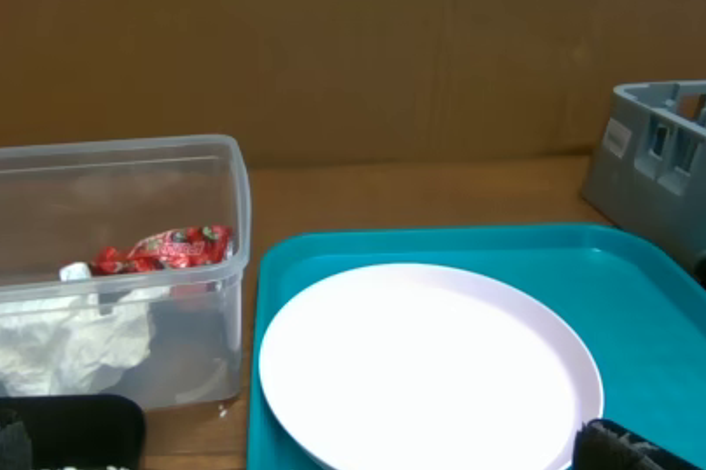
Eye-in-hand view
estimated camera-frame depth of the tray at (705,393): 32.2 cm
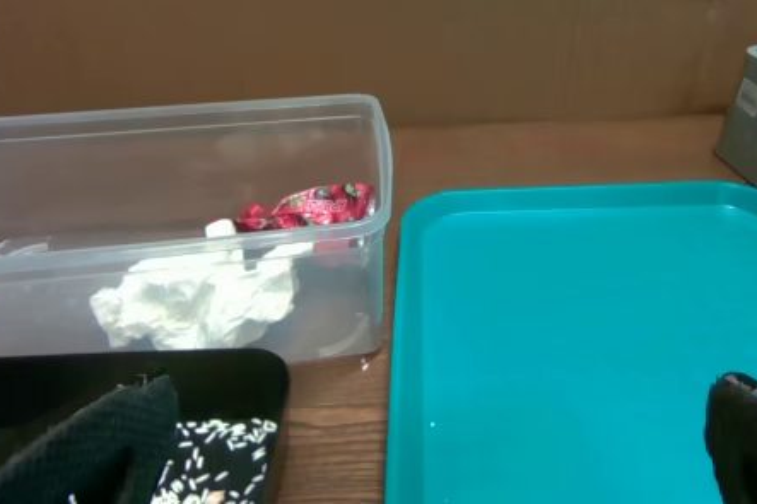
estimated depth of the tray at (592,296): 36.5 cm
